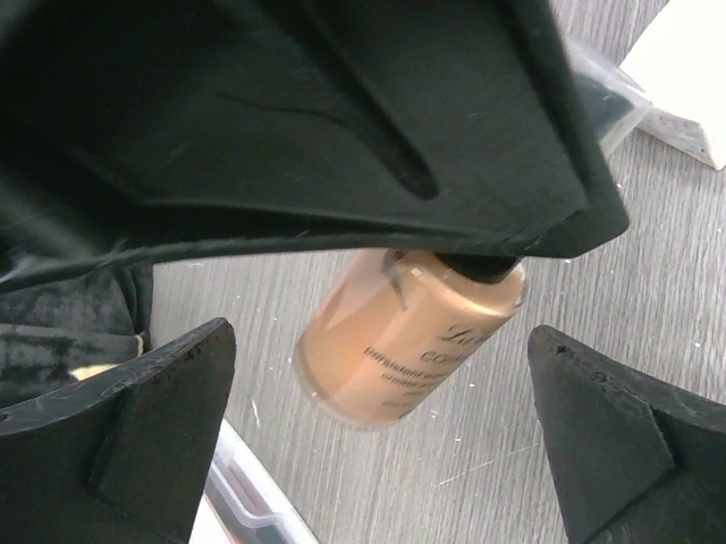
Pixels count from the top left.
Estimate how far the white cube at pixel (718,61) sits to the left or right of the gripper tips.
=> Right by 5.7 inches.
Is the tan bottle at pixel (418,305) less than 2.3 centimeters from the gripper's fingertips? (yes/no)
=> No.
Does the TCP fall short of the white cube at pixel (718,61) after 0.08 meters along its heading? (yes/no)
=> Yes.
